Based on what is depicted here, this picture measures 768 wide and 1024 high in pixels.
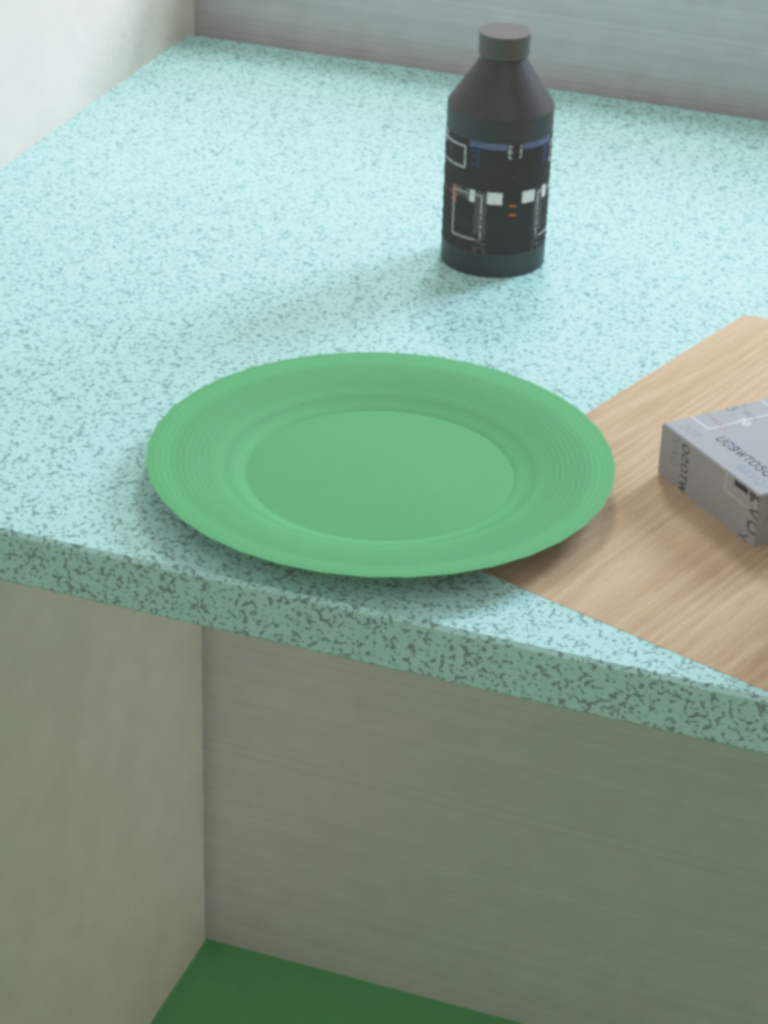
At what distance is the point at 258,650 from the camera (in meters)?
2.031

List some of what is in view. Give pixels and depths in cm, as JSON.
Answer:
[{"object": "plate", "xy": [380, 464], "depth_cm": 118.1}]

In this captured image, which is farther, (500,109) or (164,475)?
(500,109)

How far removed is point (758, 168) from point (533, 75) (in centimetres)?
26.1

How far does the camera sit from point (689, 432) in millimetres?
1166

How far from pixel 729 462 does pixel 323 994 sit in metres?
1.134

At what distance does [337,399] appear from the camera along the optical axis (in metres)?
1.235

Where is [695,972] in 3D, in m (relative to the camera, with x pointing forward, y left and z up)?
(2.029, -0.269, -0.397)

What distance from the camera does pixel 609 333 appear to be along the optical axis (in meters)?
1.331

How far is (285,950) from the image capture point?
2.185m

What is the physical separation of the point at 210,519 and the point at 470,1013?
44.47 inches

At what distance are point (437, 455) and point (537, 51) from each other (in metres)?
0.586

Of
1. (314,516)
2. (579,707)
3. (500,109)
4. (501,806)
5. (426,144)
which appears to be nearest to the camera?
(579,707)

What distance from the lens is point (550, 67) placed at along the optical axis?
66.50 inches

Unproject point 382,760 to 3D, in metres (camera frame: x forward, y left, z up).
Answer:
(2.040, 0.001, -0.215)

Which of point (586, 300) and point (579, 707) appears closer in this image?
point (579, 707)

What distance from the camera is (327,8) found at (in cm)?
172.8

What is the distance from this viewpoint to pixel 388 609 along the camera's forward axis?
107.2 cm
